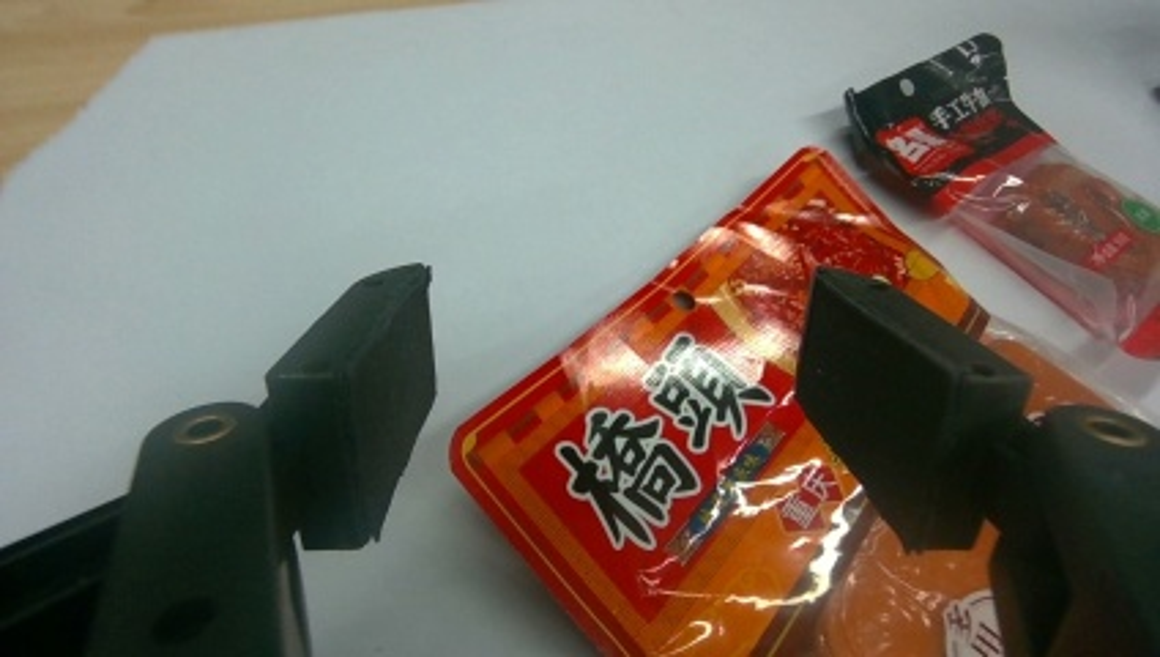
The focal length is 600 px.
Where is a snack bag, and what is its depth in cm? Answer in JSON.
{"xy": [657, 480], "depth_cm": 15.1}
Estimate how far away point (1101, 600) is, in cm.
5.2
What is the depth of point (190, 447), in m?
0.068
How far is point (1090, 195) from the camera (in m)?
0.239
